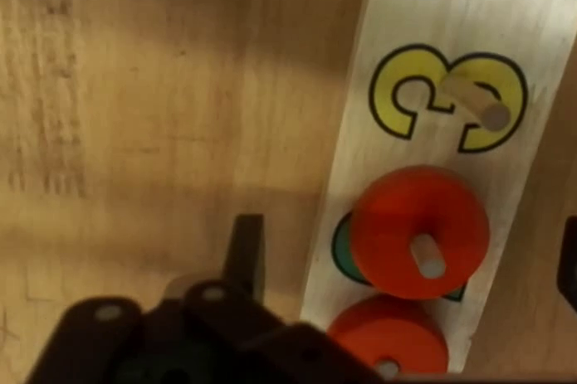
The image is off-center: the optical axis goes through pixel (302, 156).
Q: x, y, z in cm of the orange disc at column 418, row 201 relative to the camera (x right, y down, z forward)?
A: (3.1, 1.2, 16.2)
